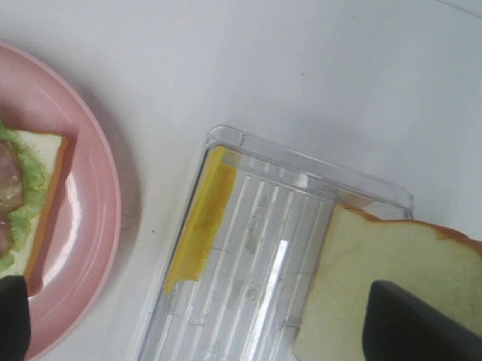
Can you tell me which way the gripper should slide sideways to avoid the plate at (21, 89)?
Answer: right
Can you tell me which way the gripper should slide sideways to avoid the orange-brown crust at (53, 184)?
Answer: right
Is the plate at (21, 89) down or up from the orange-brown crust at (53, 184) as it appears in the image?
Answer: up
